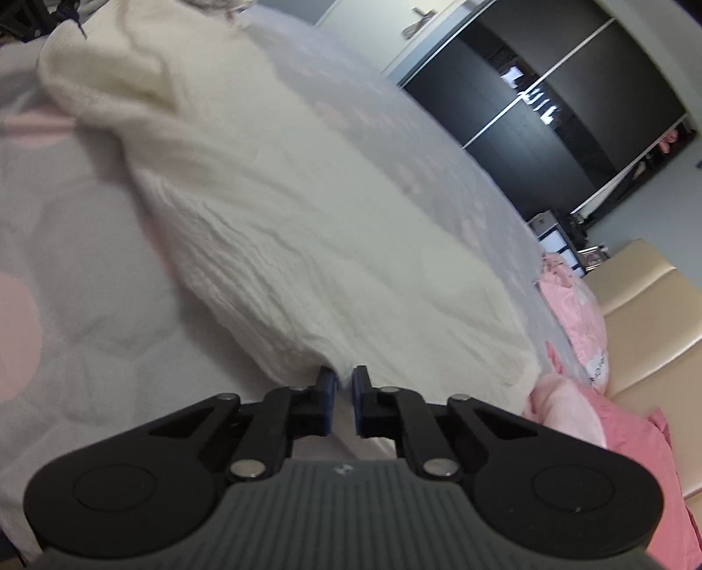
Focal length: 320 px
Question: closer one? the point at (487, 379) / the point at (255, 297)
Answer: The point at (255, 297)

Question: Report the depth value at the point at (198, 148).
Answer: 0.170m

Question: Quick one: depth of the point at (75, 176)?
Answer: 0.160m

Question: Hey, which is nearer the camera, the point at (443, 92) or the point at (263, 32)?
Answer: The point at (263, 32)

Question: Range to the point at (370, 124)?
Answer: 0.623m

Question: How far apart, point to point, are the point at (443, 92) and the point at (198, 148)?
Answer: 2.538m

Question: how far apart the point at (263, 32) and the point at (75, 176)
Answer: 0.761m

